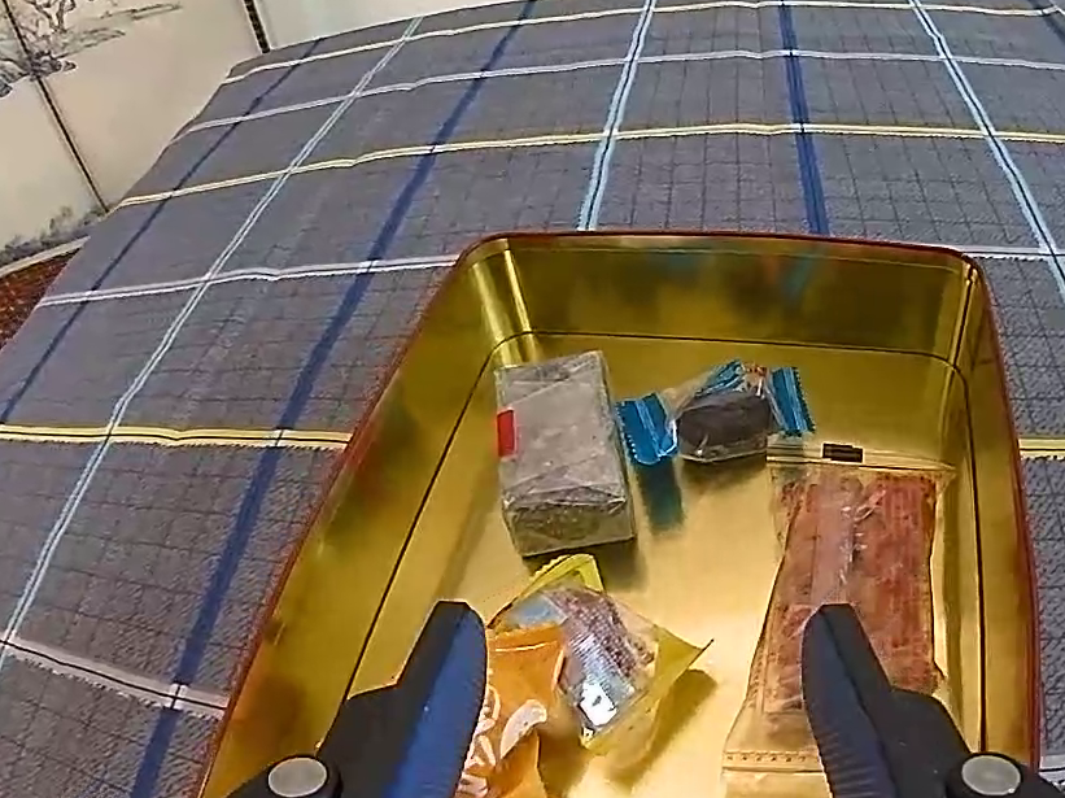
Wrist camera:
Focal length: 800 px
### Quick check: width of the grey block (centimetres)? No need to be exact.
4 cm

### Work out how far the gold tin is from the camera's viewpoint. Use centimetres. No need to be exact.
22 cm

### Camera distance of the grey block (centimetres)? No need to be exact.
23 cm

